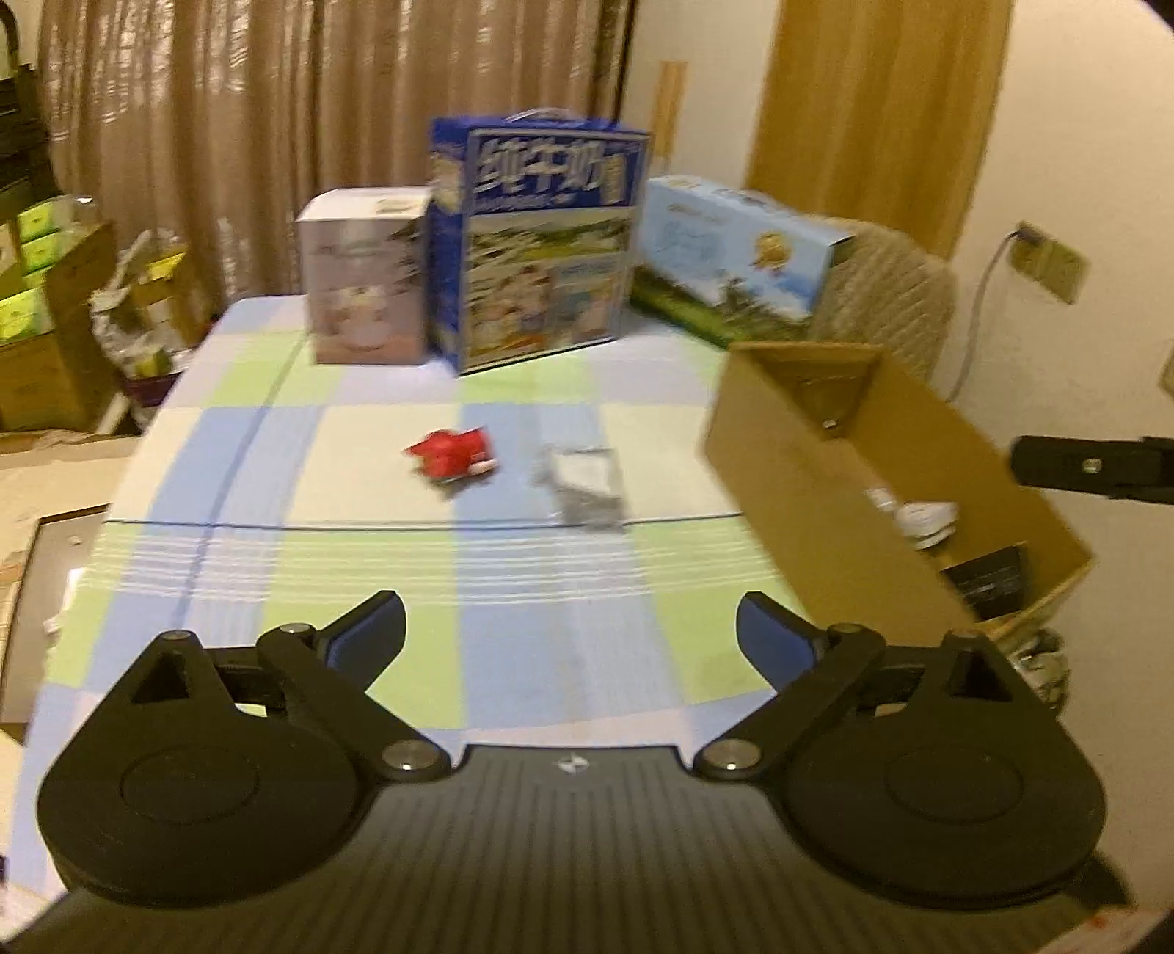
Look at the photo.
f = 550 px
Physically speaking, which is wider, the small red toy or the white appliance box at (367, 276)? white appliance box
Toward the small red toy in the image: is the white appliance box at (367, 276) moved up or down? down
Which is it in the photo: is the white case at (927, 516) to the left or to the right of the white appliance box at (367, 276)? right
